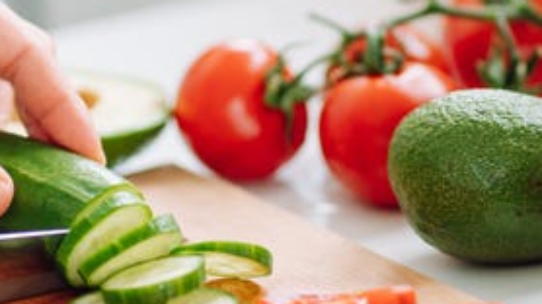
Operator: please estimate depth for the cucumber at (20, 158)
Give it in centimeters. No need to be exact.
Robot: I'd say 108 cm.
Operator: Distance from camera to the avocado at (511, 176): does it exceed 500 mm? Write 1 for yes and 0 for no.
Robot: 1
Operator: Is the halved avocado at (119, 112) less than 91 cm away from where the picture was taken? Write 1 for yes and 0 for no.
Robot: 0
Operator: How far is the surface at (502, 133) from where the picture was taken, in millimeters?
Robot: 1044 mm.
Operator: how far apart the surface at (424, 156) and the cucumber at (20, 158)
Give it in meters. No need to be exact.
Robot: About 0.16 m, straight-line.
